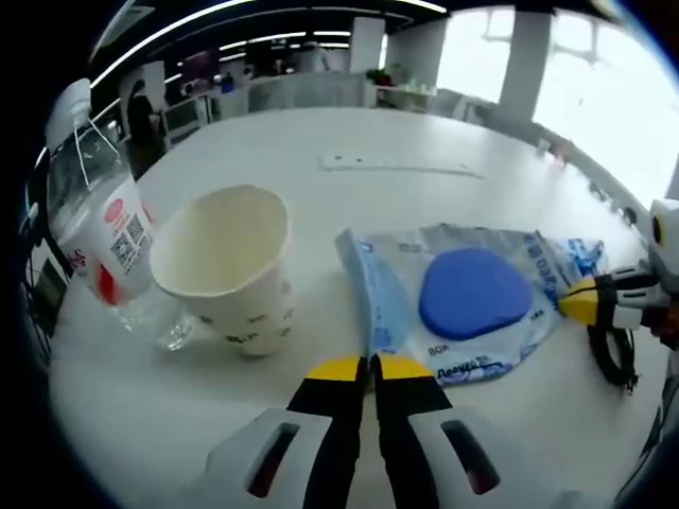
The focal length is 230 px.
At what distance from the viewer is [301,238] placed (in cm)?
19.8

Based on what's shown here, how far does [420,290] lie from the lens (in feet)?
0.508

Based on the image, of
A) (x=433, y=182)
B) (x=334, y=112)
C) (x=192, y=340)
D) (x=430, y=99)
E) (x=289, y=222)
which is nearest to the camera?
(x=289, y=222)

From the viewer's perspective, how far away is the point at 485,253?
0.594 feet

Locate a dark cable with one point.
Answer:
(613, 355)

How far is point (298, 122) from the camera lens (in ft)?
1.681

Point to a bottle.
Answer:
[101,228]

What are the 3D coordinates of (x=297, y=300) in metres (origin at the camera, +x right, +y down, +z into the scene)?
(-0.045, 0.028, 0.153)

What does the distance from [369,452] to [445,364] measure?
0.069 meters

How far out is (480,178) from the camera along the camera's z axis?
1.111ft

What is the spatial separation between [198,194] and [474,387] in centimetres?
37.2

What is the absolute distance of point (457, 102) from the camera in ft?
6.768

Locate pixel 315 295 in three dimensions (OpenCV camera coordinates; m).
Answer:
(-0.033, 0.025, 0.158)

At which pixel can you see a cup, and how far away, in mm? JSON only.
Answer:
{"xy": [228, 265], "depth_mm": 117}

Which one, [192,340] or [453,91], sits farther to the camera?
[453,91]

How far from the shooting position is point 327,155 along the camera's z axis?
33.7 cm

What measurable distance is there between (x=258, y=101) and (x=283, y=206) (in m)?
1.860

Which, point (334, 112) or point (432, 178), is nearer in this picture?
point (432, 178)

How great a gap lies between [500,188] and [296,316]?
0.377m

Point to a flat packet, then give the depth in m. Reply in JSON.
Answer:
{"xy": [467, 297], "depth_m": 0.150}

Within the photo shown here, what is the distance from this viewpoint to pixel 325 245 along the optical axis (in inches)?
7.62
